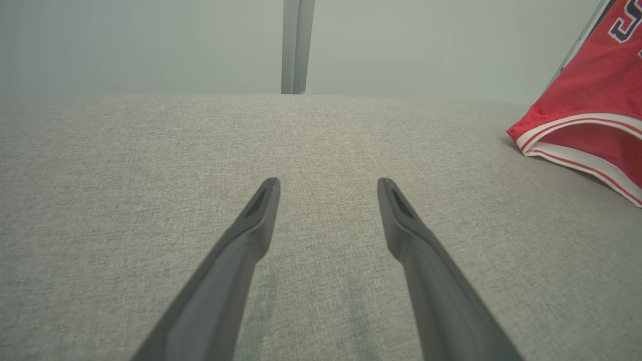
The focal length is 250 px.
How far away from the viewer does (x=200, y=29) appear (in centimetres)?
51.7

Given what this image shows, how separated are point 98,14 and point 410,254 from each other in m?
0.684

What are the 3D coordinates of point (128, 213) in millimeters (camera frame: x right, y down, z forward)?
(-126, 29, 152)

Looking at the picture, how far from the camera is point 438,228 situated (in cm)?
18.0

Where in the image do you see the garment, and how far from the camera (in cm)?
(592,95), 25.8 cm

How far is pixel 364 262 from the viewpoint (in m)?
0.150

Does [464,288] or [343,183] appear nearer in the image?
[464,288]

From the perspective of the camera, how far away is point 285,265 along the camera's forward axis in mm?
142

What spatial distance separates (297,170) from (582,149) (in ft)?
1.101

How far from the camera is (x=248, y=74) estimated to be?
0.604 m

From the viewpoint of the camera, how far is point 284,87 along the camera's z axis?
2.148 ft

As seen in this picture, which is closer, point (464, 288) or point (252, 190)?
point (464, 288)

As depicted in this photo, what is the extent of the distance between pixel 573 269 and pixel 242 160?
27.1cm

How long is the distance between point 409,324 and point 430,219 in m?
0.081

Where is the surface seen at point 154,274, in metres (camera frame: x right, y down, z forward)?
(-0.091, 0.057, 0.127)

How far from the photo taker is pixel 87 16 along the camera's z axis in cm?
44.5

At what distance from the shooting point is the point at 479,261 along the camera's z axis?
0.163 meters

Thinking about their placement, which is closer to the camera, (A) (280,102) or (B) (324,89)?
(A) (280,102)
